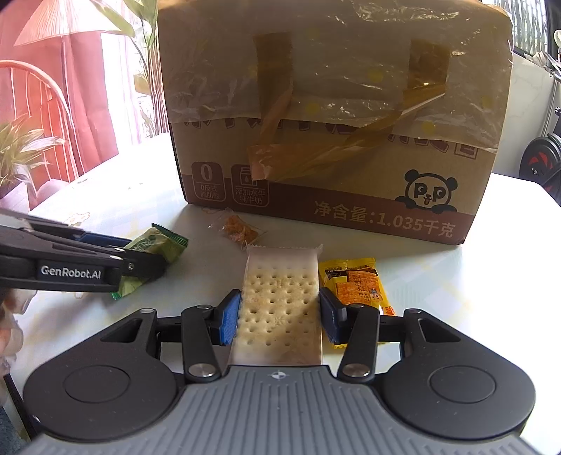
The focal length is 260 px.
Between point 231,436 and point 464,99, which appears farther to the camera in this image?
point 464,99

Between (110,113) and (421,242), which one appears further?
(110,113)

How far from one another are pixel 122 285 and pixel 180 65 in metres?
0.187

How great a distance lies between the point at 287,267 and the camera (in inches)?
5.86

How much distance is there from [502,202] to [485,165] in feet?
0.639

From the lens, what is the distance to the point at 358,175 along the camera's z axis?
0.652 ft

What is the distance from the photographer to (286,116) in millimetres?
182

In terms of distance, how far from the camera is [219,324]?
0.296 ft

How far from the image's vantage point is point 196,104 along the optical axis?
0.202m

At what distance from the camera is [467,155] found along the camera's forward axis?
15.7 centimetres

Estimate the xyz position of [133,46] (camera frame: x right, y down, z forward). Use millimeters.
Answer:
(-359, -460, 453)

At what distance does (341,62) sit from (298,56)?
31 millimetres

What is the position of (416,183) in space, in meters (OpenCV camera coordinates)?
(0.110, -0.038, 0.187)

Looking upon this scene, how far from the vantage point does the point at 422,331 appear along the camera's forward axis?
7.5 centimetres

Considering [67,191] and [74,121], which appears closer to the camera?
[67,191]

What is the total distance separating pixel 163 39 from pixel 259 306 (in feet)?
0.761

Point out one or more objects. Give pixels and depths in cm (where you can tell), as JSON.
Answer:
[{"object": "large taped cardboard box", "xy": [333, 116], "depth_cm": 17.0}, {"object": "yellow snack sachet", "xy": [354, 284], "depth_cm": 16.5}, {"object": "clear-wrapped cracker pack", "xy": [281, 301]}]

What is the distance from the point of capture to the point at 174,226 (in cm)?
24.6
